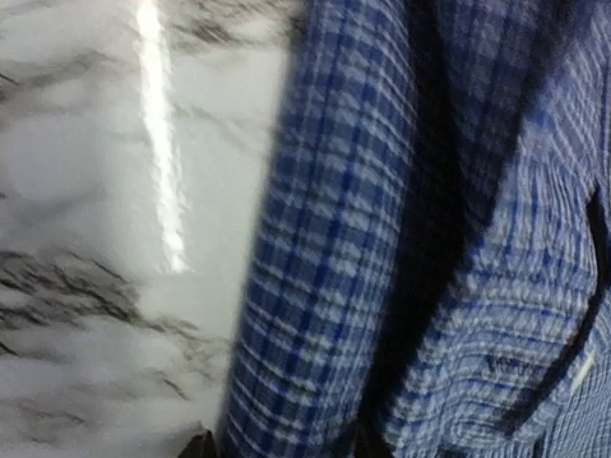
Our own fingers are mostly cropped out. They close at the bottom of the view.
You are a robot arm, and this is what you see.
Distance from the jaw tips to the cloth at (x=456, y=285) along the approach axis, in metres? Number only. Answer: 0.020
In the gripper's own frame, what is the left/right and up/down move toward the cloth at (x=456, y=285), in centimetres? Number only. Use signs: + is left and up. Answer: -4.1, 3.5
